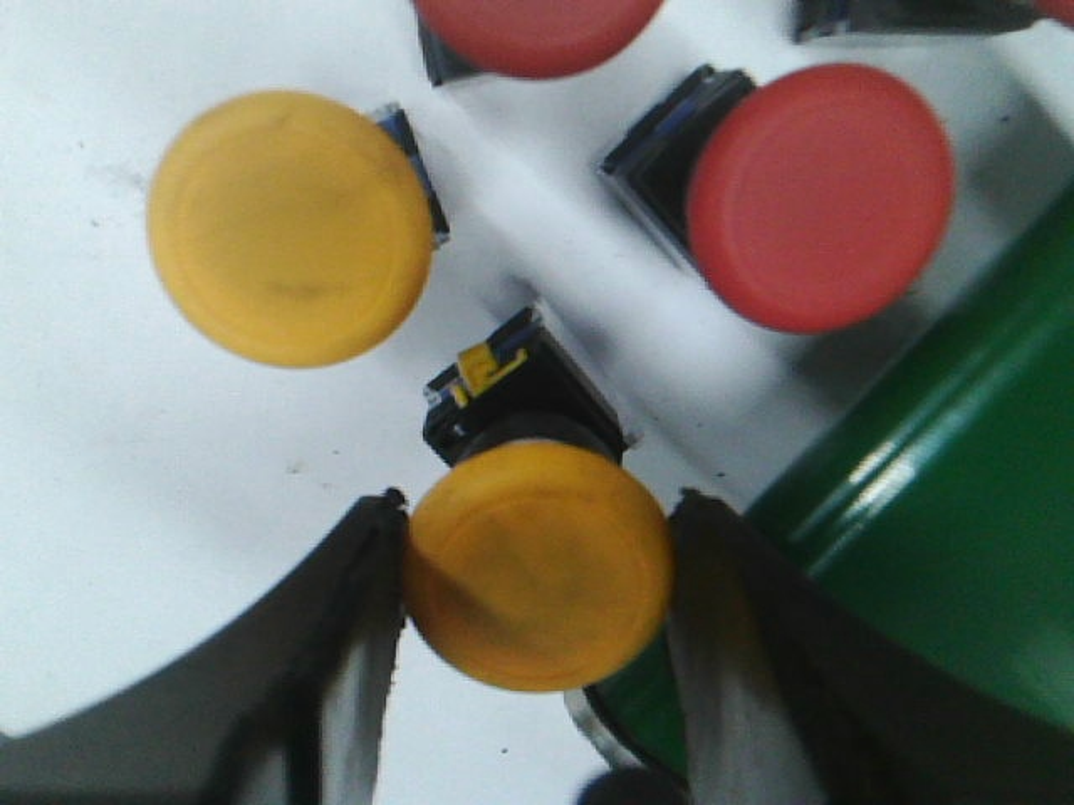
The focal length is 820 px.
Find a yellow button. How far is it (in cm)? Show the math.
Location: (292, 225)
Endpoints: (150, 228), (430, 228)
Apparent size = 430 - 150 = 280 px
Actual size ~ 3.7 cm
Depth = focal length * actual size / apparent size = 820 * 3.7 / 280 = 10.8 cm
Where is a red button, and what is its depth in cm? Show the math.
Location: (823, 188)
Endpoints: (734, 111), (909, 285)
Apparent size = sqrt((909 - 734)**2 + (285 - 111)**2) = 247 px
Actual size ~ 3.7 cm
Depth = focal length * actual size / apparent size = 820 * 3.7 / 247 = 12.3 cm
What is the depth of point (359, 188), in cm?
11.2
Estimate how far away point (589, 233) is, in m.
0.193
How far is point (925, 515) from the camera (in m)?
0.141
